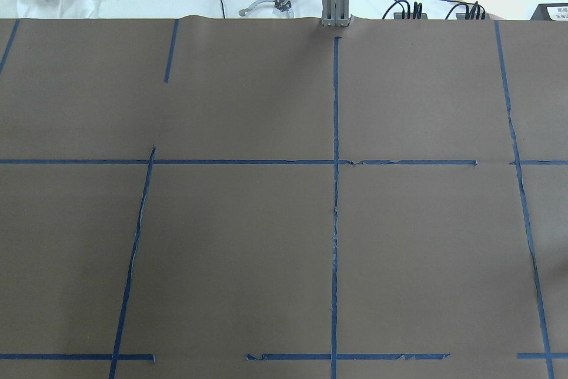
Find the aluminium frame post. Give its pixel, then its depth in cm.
(335, 12), 99.1 cm
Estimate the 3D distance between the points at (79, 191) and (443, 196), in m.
0.765
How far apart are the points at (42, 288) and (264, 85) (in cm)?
62.1
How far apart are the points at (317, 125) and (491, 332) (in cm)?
56.4
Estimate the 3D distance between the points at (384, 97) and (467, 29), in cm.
29.5
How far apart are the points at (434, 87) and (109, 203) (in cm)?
76.4
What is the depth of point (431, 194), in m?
0.868
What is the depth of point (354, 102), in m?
0.949
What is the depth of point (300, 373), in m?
0.743
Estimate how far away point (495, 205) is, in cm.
86.3
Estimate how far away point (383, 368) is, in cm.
75.0
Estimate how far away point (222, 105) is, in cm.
94.5
